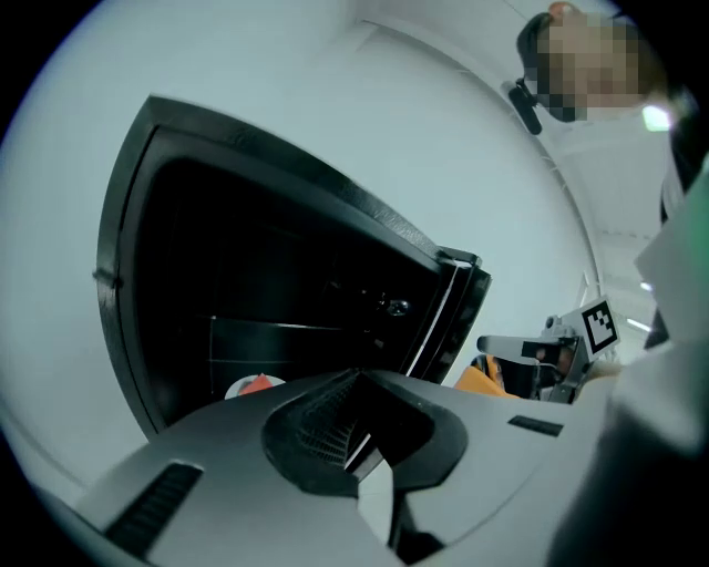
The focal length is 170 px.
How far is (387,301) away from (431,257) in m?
0.110

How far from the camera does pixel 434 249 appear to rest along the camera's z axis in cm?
21.0

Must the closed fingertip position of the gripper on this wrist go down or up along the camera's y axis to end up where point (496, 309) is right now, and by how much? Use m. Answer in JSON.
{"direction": "down", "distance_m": 0.148}

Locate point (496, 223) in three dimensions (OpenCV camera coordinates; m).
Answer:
(0.935, -0.405, 0.897)

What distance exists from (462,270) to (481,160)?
1.167m

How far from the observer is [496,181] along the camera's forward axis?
83.9 cm

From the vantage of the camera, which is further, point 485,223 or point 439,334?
point 485,223

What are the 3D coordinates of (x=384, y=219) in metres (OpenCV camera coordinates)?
(0.025, -0.059, 0.148)

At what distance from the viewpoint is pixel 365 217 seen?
0.135m

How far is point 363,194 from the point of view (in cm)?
12.6

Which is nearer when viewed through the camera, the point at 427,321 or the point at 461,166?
the point at 427,321

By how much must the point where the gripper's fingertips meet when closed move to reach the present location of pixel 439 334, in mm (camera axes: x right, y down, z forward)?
(127, 33, 144)

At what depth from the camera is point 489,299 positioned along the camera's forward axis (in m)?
1.008

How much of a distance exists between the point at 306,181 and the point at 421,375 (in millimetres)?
328

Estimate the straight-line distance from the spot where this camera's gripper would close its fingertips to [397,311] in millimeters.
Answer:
178

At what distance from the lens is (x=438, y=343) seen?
25.5 centimetres

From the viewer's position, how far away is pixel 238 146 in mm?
70

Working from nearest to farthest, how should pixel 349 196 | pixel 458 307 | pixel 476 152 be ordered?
pixel 349 196 → pixel 458 307 → pixel 476 152

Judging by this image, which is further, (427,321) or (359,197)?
(427,321)

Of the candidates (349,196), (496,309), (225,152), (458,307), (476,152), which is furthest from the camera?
(496,309)

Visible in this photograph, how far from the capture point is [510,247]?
3.142 ft

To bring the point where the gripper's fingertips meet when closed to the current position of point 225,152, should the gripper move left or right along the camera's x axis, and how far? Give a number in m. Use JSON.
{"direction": "left", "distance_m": 0.083}

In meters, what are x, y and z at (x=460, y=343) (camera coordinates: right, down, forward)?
(0.169, 0.100, 0.241)

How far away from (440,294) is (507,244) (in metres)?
1.217

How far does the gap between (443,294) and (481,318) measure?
3.642 ft

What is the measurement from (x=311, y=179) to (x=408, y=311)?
0.779 feet

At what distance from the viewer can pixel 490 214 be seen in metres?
0.877
